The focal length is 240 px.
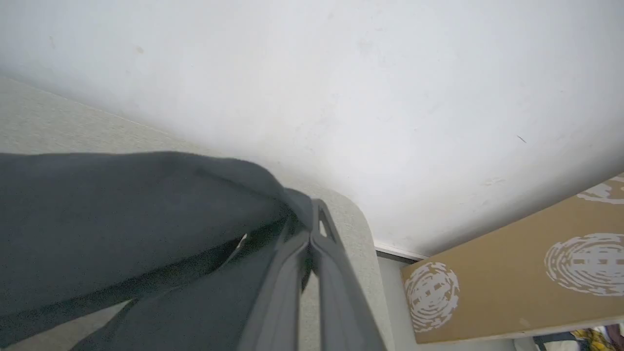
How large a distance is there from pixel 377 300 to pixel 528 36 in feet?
1.418

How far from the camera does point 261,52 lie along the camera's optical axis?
1.145 feet

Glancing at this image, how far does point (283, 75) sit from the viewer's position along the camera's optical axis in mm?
375

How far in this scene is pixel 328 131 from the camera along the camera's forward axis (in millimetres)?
457

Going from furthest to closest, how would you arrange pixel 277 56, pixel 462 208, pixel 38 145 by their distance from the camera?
pixel 462 208, pixel 277 56, pixel 38 145

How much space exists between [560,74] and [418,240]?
560mm

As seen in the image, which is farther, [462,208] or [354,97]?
[462,208]

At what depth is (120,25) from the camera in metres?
0.323

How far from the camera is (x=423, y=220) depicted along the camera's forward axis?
683mm

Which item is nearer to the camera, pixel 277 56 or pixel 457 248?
pixel 277 56

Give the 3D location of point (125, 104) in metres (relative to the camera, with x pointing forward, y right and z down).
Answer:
(0.421, -0.328, -0.127)

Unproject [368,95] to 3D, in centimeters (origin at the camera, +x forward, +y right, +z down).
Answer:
(39.8, 9.8, -13.1)

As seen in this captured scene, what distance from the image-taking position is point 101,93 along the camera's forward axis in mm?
405

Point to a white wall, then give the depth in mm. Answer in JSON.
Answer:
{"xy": [341, 73], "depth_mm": 370}

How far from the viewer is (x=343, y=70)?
1.202ft

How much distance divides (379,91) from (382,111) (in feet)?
0.137

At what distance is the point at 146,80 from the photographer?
0.387 m

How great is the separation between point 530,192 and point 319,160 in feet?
1.765

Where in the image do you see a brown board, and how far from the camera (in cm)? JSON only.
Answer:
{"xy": [512, 278], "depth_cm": 55.9}
